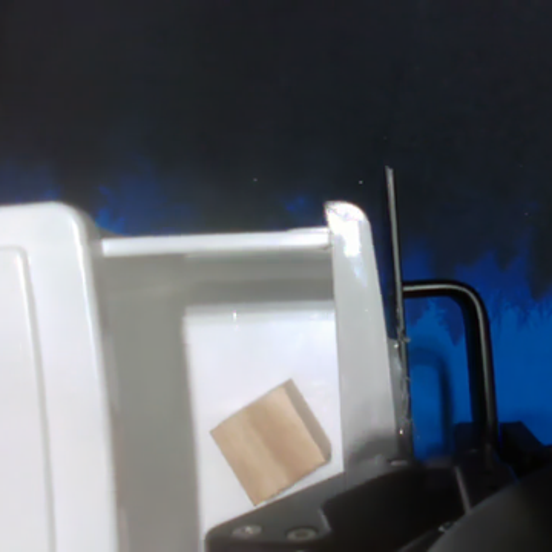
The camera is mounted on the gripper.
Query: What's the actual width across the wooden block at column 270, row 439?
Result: Approx. 33 mm.
